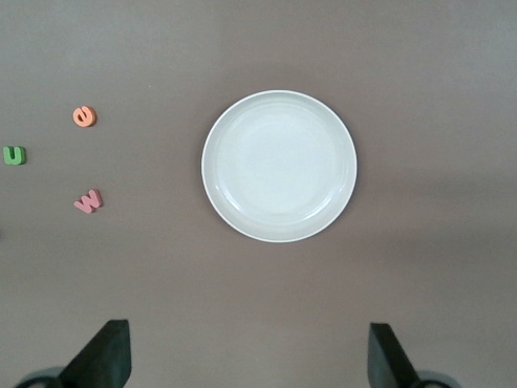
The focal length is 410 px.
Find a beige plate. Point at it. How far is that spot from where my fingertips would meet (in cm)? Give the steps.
Where the fingertips would meet: at (252, 331), depth ≈ 16.4 cm
Beige plate: at (279, 167), depth ≈ 53.8 cm
Forward = object depth − fingertip depth = 53.8 − 16.4 = 37.4 cm
Right of the fingertips ≈ 1.1 cm
Down from the fingertips ≈ -8.2 cm
Total distance = √(forward² + right² + down²) = √(37.4² + 1.1² + (-8.2)²) = 38.3 cm
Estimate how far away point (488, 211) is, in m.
0.552
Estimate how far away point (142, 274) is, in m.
0.581
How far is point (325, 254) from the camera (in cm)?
56.9
